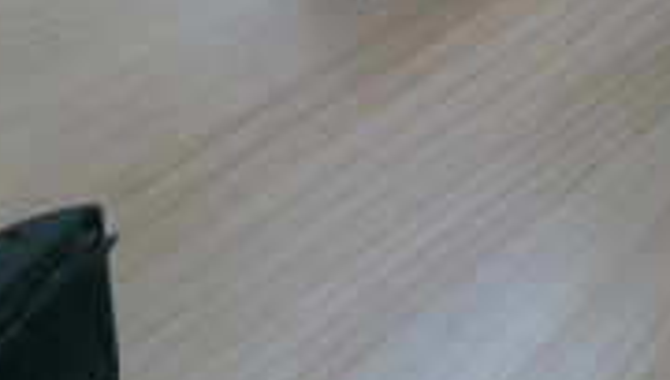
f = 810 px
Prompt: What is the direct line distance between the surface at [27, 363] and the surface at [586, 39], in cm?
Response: roughly 21.3 centimeters

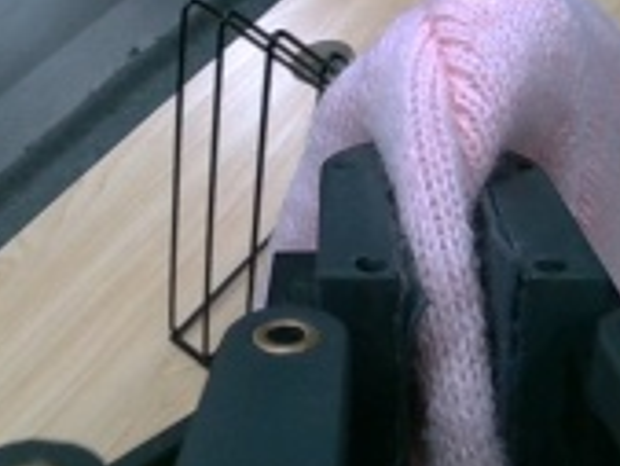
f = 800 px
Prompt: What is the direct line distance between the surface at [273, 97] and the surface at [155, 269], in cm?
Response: roughly 16.1 centimeters

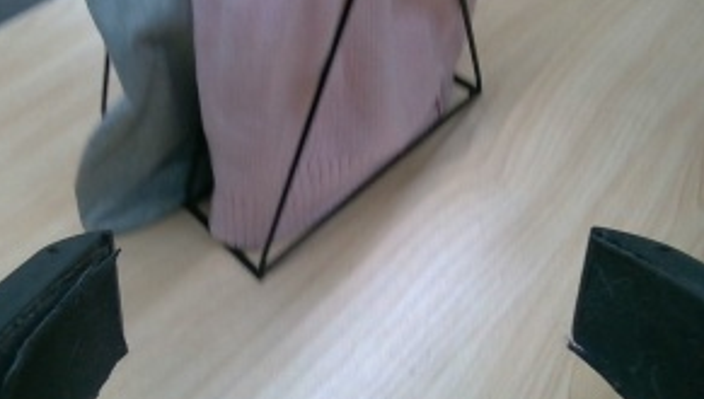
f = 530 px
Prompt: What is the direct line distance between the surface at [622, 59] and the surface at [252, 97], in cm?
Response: roughly 28.3 centimeters

